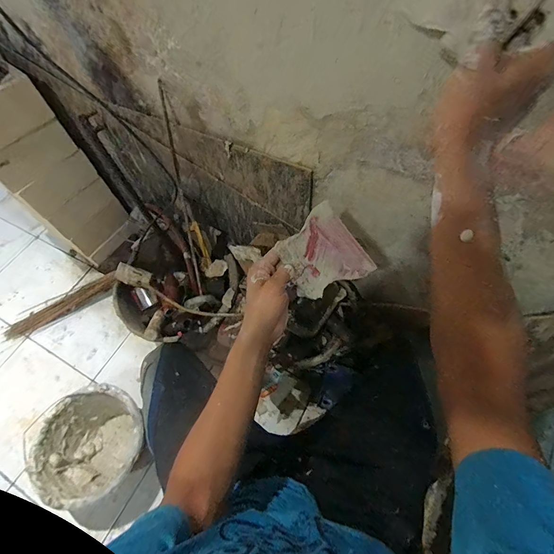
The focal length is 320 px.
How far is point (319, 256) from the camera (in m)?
0.468
